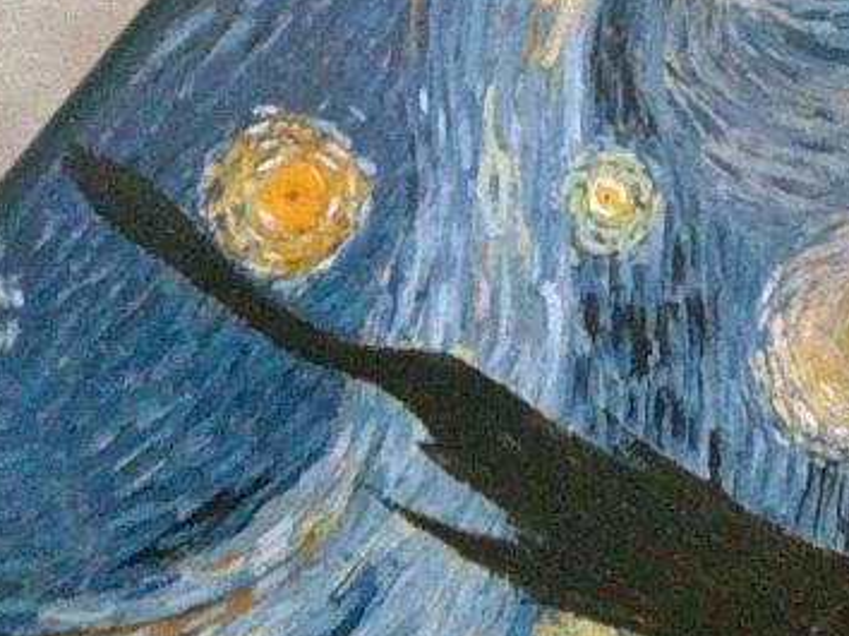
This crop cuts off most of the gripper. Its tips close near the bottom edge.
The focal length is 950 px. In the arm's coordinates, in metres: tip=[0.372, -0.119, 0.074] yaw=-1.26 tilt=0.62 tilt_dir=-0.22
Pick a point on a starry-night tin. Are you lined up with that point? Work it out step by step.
Starry-night tin: pixel (694, 210)
Spot straight below the gripper: (551, 633)
Error right in the image ≈ 0.009 m
Error up in the image ≈ 0.041 m
Image right, in the arm's axes = (cos(yaw), sin(yaw)) = (cos(-1.26), sin(-1.26)) = (0.306, -0.952)
Image up, in the arm's axes = (-sin(yaw), cos(yaw)) = (0.952, 0.306)
Move = error right * image right + error up * image up = 0.009 * (0.306, -0.952) + 0.041 * (0.952, 0.306) = (0.042, 0.004) m
New position = tip + move = (0.372, -0.119) + (0.042, 0.004) = (0.414, -0.115) m
Length of the move = sqrt(0.042^2 + 0.004^2) = 0.042 m
Lined up (within 0.02 m)? 0.042 >= 0.02, so no
